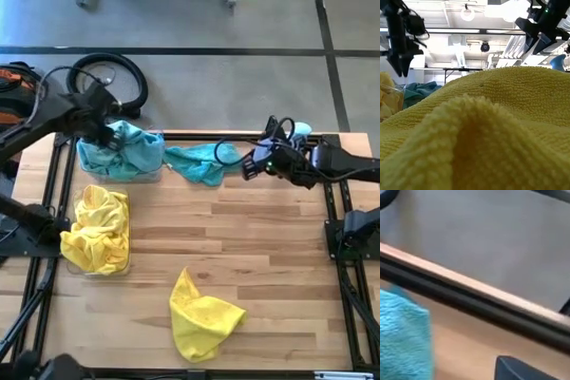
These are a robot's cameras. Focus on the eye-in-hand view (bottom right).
depth of point <448, 298> (cm) = 39.1
depth to point <500, 224> (cm) = 170.2
far object point <428, 266> vs point <504, 195> = point <504, 195>
point <417, 212> depth (cm) = 164.4
point <424, 344> z-depth (cm) = 34.6
point <533, 343> observed depth (cm) = 39.0
